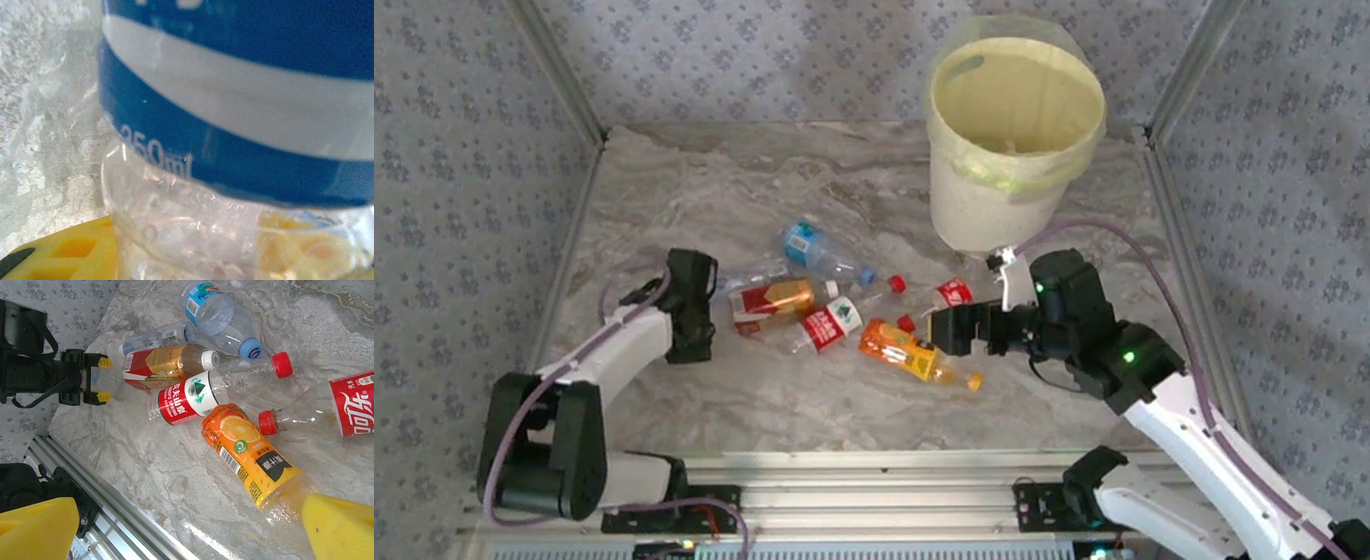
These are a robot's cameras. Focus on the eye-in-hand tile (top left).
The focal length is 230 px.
Looking at this photo, would you say the blue-labelled bottle located at x=233, y=117 is nearer to the camera than point x=46, y=159? Yes or no? -> no
From the camera's point of view, which is nearer: point x=222, y=126 or point x=46, y=149? -> point x=46, y=149
What's the distance from my viewpoint to point x=264, y=131? -> about 121 mm
What distance separates point x=282, y=52 from the camera? -> about 118 mm
Can you tell how far point x=241, y=133 is from the camera? -> about 116 mm
60 mm: is point x=163, y=166 farther than that from the camera? Yes or no? -> yes
